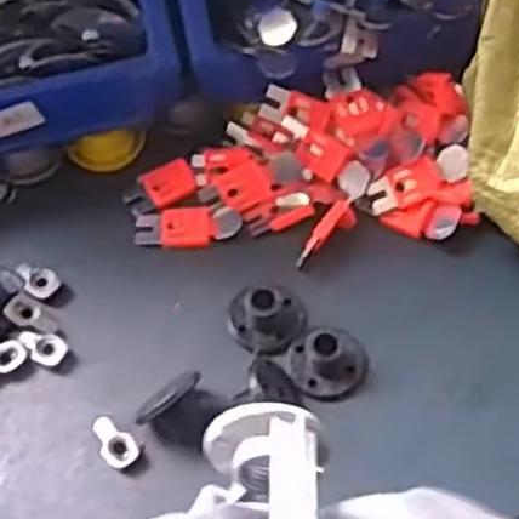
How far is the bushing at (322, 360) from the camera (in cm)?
49.6
